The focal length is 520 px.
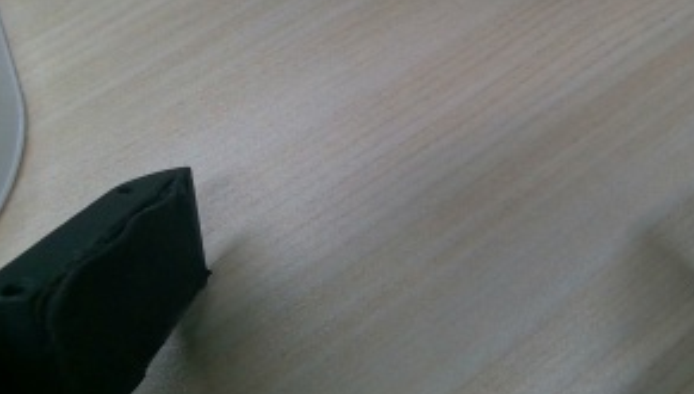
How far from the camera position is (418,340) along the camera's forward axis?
97 mm

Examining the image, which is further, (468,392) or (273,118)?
(273,118)

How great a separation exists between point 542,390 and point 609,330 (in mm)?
17

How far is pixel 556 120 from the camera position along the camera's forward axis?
4.31 inches

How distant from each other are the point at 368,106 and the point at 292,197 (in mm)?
27

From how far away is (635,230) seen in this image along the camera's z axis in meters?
0.10

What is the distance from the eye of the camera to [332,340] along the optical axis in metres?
0.10

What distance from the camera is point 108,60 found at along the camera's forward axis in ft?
0.42

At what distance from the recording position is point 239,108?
0.393 ft

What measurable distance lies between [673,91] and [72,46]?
0.14m

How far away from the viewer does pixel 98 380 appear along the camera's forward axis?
0.221ft

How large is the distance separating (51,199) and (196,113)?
0.03m

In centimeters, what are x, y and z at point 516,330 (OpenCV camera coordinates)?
(3.2, 2.5, 9.5)

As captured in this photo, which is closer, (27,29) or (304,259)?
(304,259)

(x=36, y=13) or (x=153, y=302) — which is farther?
(x=36, y=13)

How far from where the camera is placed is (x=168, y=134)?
120 mm

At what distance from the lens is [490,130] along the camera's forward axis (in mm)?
111

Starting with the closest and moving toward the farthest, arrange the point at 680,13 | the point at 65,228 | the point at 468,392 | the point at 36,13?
the point at 65,228, the point at 468,392, the point at 680,13, the point at 36,13

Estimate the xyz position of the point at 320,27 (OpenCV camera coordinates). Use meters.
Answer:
(-0.006, -0.041, 0.126)

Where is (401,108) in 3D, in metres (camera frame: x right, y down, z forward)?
(0.013, -0.020, 0.115)

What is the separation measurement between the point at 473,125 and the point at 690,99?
5.0cm

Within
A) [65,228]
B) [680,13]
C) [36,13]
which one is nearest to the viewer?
[65,228]

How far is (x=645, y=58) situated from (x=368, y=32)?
0.07 metres
